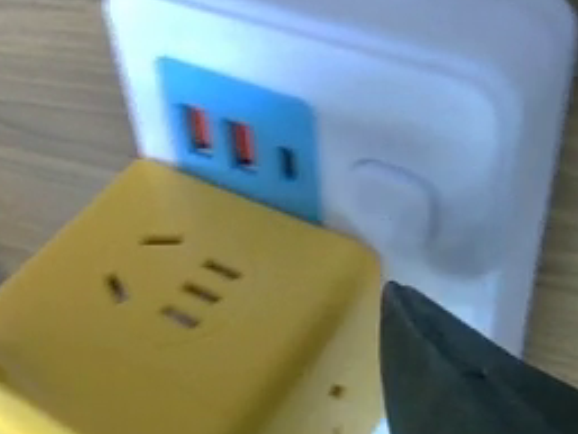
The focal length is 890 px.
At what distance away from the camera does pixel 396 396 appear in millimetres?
139

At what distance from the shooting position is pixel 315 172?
0.152m

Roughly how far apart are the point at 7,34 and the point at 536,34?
15.9cm

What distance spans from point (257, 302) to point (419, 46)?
0.050 metres

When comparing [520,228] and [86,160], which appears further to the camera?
[86,160]

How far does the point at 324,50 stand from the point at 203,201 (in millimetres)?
45

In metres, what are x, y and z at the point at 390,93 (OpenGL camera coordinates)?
(0.015, 0.018, -0.133)

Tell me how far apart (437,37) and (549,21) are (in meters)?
0.018

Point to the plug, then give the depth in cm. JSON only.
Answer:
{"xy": [174, 383], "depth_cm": 13.8}

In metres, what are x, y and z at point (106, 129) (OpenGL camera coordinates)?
(-0.051, 0.024, -0.244)

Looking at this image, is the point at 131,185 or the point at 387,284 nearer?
the point at 387,284

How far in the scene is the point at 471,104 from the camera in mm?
126

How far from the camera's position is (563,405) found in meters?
0.095

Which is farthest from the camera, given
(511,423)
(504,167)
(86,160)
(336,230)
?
(86,160)

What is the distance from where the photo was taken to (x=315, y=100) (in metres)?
0.142

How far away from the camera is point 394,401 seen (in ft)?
0.465

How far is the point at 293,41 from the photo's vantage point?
13.6cm

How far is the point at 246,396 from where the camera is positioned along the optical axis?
136 mm
